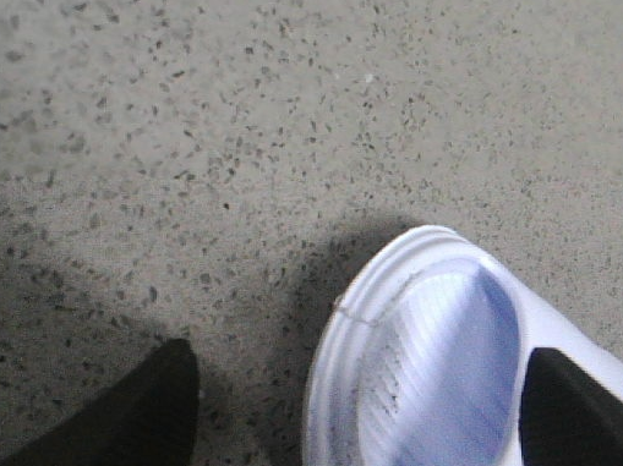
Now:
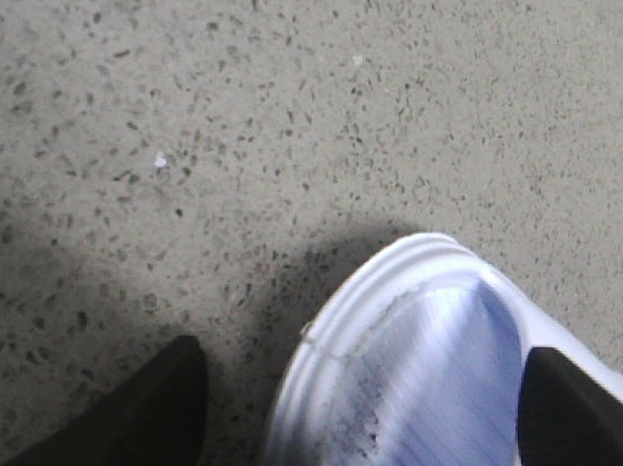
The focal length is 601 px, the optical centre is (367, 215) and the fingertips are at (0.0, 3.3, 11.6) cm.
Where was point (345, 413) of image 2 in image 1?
[372, 372]
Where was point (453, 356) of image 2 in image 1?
[457, 332]
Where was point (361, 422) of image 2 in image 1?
[384, 383]
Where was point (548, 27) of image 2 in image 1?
[533, 48]
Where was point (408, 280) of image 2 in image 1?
[421, 261]
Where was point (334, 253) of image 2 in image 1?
[353, 244]
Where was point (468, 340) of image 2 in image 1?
[470, 319]
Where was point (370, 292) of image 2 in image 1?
[389, 271]
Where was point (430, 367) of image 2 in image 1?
[438, 341]
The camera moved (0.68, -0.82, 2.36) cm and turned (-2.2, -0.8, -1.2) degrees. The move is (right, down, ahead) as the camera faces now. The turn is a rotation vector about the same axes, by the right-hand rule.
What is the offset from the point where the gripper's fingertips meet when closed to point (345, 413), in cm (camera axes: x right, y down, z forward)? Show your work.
In image 1: (372, 372)
Lens distortion: small
Without the rotation = (372, 372) rotated by (2.2, 0.8, 1.2) degrees = (377, 348)
Disparity in y = 348 - 413 = -65 px
Pixels from centre = 348 - 215 = 133 px
Depth = (focal length * move down - pixels from centre * move ahead) / disparity = (601 * (-0.82) - 133 * 2.36) / (-65) = (-492.82 - 313.88) / (-65) = -806.7 / (-65) = 12.4 cm
Right of the camera = (x - centre x) * depth / focal length = (345 - 367) * 12.4 / 601 = -0.5 cm
Down from the camera = (y - centre y) * depth / focal length = (413 - 215) * 12.4 / 601 = 4.1 cm
From the fingertips = (right, down, depth) - fingertips = (-0.5, 4.1, 12.4) - (0.0, 3.3, 11.6) = (-0.5, 0.8, 0.8) cm
Between the fingers? maybe
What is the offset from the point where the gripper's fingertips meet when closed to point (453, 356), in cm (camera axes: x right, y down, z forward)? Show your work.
In image 1: (457, 332)
Lens distortion: small
Without the rotation = (457, 332) rotated by (2.2, 0.8, 1.2) degrees = (463, 310)
Disparity in y = 310 - 356 = -46 px
Pixels from centre = 310 - 215 = 95 px
Depth = (focal length * move down - pixels from centre * move ahead) / disparity = (601 * (-0.82) - 95 * 2.36) / (-46) = (-492.82 - 224.2) / (-46) = -717.02 / (-46) = 15.6 cm
Right of the camera = (x - centre x) * depth / focal length = (453 - 367) * 15.6 / 601 = 2.2 cm
Down from the camera = (y - centre y) * depth / focal length = (356 - 215) * 15.6 / 601 = 3.7 cm
From the fingertips = (right, down, depth) - fingertips = (2.2, 3.7, 15.6) - (0.0, 3.3, 11.6) = (2.2, 0.4, 4.0) cm
Between the fingers? no
